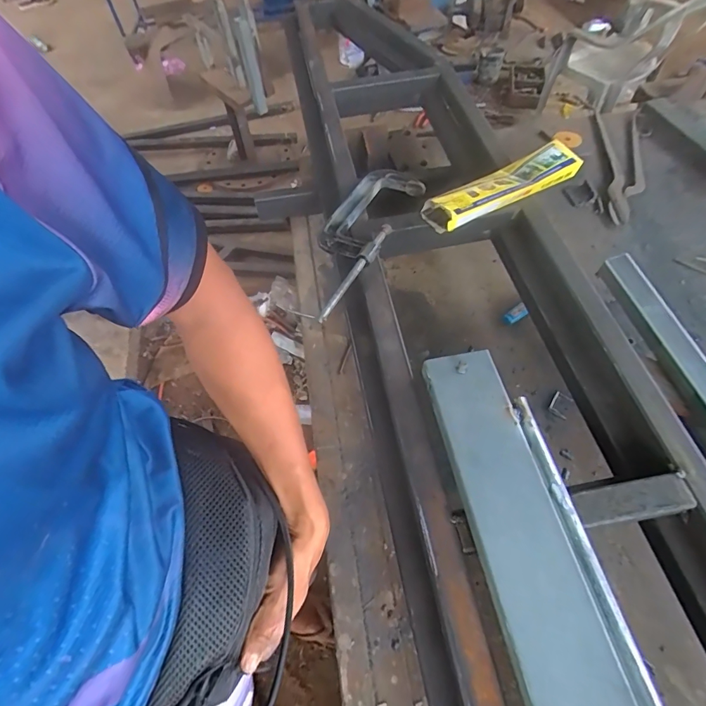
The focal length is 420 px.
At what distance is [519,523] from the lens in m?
0.453

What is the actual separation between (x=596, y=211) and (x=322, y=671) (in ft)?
4.311

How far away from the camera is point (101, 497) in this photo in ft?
0.828

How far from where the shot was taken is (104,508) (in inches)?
10.11

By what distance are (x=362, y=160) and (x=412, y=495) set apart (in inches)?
33.45

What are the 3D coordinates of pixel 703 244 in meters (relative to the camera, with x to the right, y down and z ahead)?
(0.718, -0.222, 0.864)

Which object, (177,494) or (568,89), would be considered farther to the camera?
(568,89)

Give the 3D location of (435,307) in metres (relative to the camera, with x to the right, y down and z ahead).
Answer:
(0.166, -0.092, 0.846)

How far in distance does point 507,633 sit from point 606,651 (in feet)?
0.281

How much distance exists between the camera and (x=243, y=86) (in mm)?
1616

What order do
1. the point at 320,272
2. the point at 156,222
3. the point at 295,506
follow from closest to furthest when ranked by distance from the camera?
the point at 156,222 → the point at 295,506 → the point at 320,272

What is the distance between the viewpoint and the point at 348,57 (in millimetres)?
2385

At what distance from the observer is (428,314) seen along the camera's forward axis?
33.02 inches

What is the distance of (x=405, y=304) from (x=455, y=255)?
0.150 metres

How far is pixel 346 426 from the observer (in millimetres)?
697

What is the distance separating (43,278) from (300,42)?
1306mm

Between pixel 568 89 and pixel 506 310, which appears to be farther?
pixel 568 89

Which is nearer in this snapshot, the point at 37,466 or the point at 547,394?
the point at 37,466

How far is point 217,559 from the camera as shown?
13.55 inches

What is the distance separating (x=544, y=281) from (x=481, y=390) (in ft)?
0.922

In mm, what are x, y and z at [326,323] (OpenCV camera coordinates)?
(-51, -57, 811)

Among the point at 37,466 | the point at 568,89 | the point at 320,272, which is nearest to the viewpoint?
the point at 37,466

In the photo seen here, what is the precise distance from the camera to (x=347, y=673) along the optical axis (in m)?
0.522
